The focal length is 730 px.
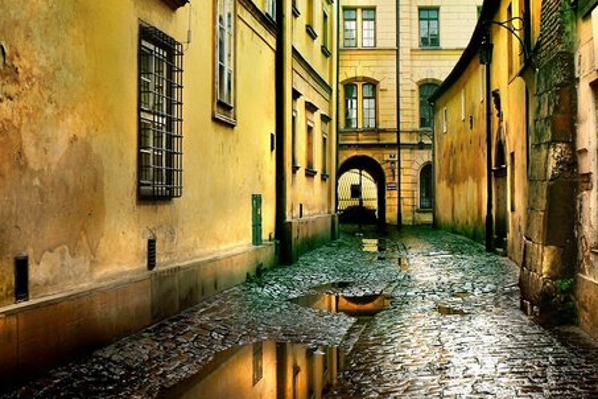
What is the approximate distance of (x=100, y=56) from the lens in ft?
23.4

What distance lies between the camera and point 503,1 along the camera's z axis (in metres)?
17.0

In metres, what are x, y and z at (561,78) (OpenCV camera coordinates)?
(3.04, -1.40, 8.30)

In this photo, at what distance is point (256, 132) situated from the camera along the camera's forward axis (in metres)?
13.6

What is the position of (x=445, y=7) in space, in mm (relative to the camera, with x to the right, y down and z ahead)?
(7618, -9991, 37471)

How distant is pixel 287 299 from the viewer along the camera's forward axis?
34.1ft

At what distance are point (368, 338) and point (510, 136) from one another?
31.3 ft

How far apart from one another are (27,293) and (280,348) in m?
2.52

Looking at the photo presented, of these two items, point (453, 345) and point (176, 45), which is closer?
point (453, 345)

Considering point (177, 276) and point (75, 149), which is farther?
point (177, 276)

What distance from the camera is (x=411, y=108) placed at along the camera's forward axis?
1475 inches

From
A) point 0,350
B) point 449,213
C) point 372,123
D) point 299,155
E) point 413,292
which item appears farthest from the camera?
point 372,123

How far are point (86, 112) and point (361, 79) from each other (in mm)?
31746

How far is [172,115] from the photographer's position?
9092mm

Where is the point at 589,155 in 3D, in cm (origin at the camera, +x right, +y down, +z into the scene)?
(314, -48, 776)

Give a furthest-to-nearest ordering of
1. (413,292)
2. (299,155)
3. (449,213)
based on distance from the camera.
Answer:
(449,213)
(299,155)
(413,292)

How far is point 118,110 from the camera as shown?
24.8 feet

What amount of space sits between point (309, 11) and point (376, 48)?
17901 millimetres

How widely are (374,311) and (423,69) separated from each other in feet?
97.6

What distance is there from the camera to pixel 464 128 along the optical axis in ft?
81.0

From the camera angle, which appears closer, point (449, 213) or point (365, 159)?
point (449, 213)

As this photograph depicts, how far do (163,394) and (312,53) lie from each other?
52.0 feet

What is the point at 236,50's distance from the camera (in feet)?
40.0
